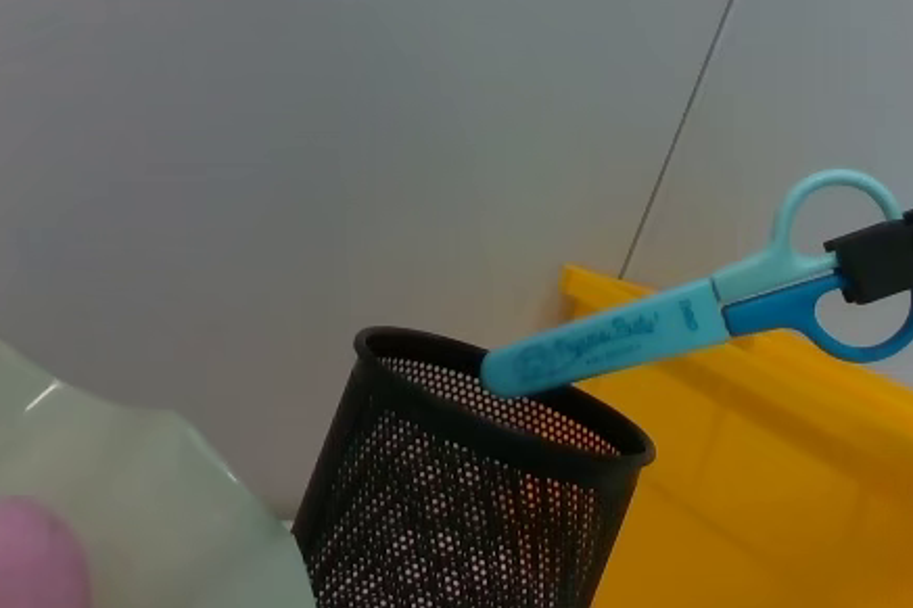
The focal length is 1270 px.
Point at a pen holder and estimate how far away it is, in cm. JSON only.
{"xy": [462, 512], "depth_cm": 29.4}
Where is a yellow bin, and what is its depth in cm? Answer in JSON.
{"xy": [834, 538], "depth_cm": 41.5}
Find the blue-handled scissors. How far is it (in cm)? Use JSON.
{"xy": [774, 289], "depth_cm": 32.1}
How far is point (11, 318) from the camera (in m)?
0.40
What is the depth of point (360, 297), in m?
0.47
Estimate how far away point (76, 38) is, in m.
0.38
